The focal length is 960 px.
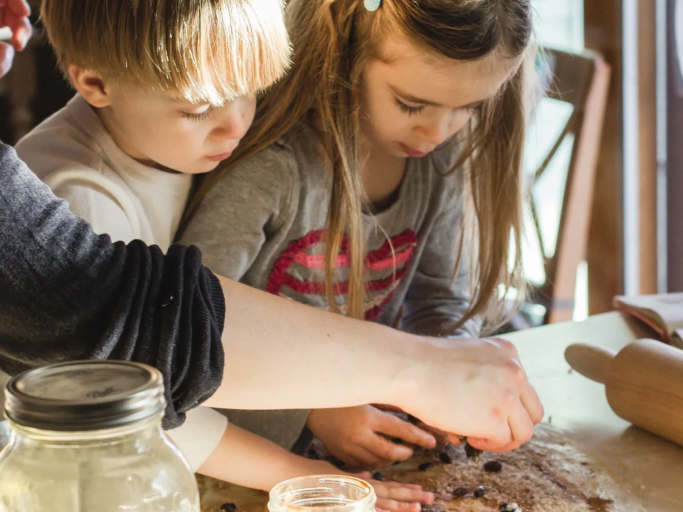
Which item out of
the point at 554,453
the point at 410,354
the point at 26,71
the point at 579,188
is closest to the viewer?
the point at 410,354

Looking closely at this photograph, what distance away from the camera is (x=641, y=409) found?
1.09 meters

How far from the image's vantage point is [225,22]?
37.7 inches

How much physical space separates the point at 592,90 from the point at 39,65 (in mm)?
2036

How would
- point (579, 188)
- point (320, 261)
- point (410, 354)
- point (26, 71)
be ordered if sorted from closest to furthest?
point (410, 354)
point (320, 261)
point (579, 188)
point (26, 71)

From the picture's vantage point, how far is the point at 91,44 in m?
1.00

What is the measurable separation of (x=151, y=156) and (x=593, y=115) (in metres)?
1.30

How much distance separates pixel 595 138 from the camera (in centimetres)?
214

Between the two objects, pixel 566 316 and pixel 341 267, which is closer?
pixel 341 267

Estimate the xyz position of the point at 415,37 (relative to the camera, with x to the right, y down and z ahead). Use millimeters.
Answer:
(87, -257, 1123)

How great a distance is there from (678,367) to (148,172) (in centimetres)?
64

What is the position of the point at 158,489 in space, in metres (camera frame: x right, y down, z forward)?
(-0.10, 0.12, 0.51)

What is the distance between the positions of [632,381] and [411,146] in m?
0.39

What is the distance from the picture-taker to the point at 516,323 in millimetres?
2257

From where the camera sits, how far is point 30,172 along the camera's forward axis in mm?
683

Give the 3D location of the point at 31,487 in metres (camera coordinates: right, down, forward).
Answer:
(-0.16, 0.12, 0.51)

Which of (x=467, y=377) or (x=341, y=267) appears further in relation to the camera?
(x=341, y=267)

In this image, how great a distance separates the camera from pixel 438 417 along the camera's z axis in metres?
0.92

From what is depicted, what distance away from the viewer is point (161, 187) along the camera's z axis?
3.78 feet

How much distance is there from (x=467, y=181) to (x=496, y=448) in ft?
1.61

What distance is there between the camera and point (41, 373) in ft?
1.68

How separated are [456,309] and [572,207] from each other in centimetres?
82
